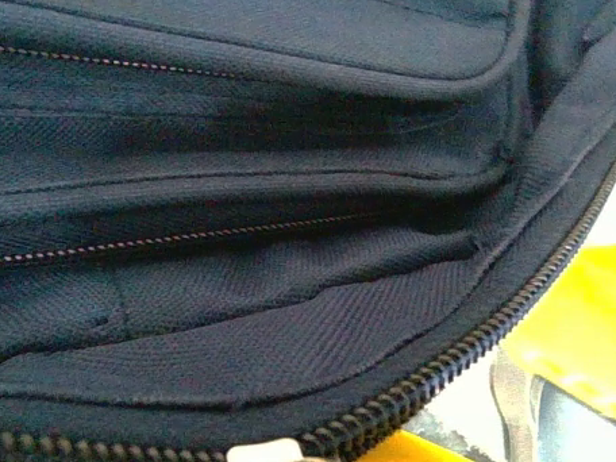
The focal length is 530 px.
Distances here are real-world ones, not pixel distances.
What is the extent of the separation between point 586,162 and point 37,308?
0.152 meters

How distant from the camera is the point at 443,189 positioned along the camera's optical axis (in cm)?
18.4

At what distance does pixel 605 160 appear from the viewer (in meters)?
0.161

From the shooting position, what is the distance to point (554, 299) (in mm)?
156

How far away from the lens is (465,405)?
0.269 m

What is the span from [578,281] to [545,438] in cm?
13.8

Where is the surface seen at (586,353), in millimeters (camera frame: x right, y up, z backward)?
(80, -35, -152)

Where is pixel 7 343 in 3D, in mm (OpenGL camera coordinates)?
(-60, -22, -101)

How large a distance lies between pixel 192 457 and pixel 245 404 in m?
0.011

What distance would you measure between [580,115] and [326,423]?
15.6 cm

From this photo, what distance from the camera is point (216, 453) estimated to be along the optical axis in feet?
0.201

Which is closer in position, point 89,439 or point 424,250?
point 89,439

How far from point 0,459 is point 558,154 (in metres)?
0.158

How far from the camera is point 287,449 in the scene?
0.062 metres

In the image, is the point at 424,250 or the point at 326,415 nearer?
the point at 326,415

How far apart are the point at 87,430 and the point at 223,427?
16 millimetres

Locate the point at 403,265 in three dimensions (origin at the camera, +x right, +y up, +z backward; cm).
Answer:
(2.8, -1.0, -15.7)

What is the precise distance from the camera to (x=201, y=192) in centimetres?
13.6

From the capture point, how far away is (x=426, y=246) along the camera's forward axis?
162mm

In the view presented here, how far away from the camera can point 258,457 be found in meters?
0.060
